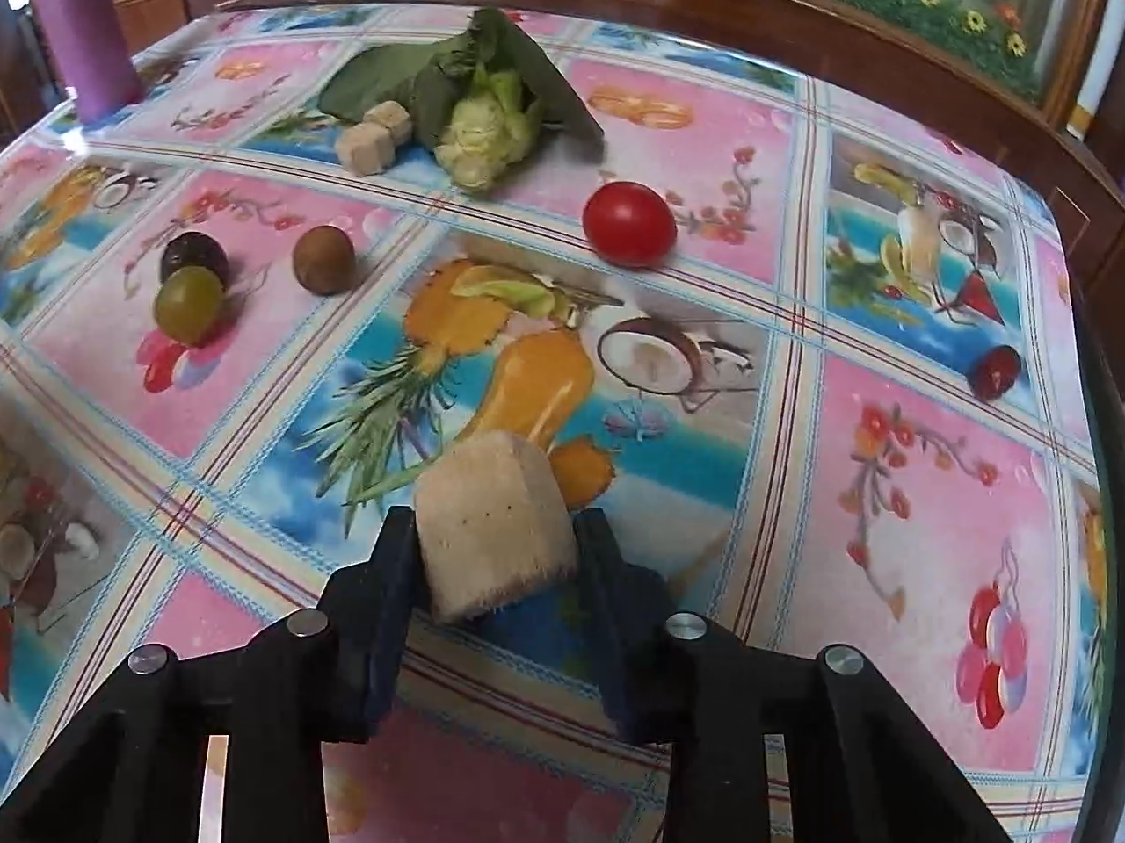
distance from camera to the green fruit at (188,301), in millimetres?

About 154 mm.

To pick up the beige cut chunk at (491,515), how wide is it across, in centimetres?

About 3.1 cm.

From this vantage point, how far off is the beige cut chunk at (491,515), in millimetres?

About 105 mm.

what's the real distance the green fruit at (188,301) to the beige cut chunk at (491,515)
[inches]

About 4.8 in.

